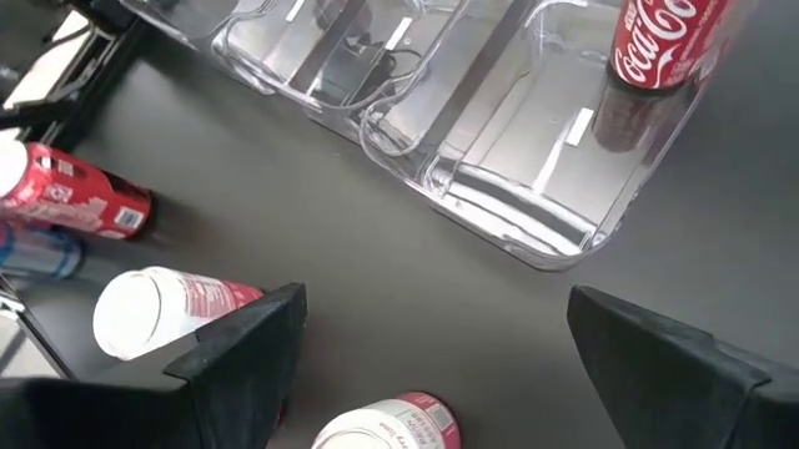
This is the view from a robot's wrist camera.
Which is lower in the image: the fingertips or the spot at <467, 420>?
the spot at <467, 420>

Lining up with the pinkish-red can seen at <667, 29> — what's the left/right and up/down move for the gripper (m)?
right 0.158, up 0.085

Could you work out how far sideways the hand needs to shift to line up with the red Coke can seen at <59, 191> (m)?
left 0.322

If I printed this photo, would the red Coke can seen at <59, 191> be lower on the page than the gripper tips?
no

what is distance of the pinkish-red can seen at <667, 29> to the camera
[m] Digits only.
0.252

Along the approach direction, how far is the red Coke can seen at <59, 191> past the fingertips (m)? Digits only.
0.256

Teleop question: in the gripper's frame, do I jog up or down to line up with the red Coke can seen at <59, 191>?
down

